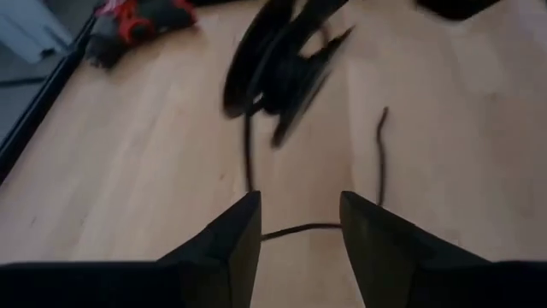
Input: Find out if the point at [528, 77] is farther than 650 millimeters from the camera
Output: nope
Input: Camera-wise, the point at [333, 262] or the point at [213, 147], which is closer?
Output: The point at [333, 262], it seems.
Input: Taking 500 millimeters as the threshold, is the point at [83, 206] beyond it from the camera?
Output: nope
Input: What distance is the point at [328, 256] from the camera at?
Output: It's roughly 252 millimeters from the lens.
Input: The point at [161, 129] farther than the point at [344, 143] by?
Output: My estimate is 68 millimeters.
